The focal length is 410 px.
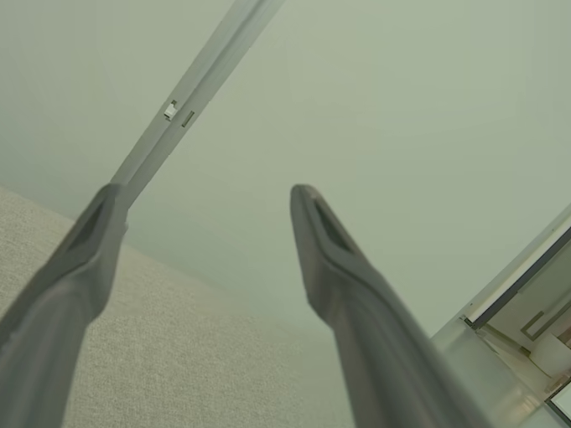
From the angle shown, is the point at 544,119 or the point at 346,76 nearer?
the point at 346,76

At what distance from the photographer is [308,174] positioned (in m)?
0.878

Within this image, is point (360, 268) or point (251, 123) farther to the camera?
point (251, 123)

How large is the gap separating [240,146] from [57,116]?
1.120ft

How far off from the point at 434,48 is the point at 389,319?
88.1 cm

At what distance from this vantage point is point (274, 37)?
712 millimetres

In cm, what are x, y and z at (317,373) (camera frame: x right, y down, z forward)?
(3.8, 20.1, 56.2)

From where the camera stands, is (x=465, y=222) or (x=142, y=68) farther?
(x=465, y=222)

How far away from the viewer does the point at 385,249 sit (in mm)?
1067

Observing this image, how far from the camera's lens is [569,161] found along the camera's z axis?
114.0 centimetres

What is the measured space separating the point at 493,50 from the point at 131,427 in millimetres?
938

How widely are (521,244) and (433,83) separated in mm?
586

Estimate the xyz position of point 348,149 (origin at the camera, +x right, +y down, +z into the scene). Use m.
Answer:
(0.127, -0.135, 0.886)

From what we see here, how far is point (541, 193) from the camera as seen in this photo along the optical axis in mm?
1161

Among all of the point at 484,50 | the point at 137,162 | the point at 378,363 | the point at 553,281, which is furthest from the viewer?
the point at 553,281

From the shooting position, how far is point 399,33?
79.7cm

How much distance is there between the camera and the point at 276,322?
614mm

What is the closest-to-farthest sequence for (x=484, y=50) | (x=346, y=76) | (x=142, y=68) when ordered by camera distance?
(x=142, y=68) → (x=346, y=76) → (x=484, y=50)

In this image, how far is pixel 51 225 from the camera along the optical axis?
393 millimetres

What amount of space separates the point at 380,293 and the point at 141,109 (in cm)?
67.5

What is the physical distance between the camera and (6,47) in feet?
1.765

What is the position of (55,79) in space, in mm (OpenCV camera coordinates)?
(-365, -217, 589)

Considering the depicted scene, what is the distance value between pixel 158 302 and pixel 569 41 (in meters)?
1.011
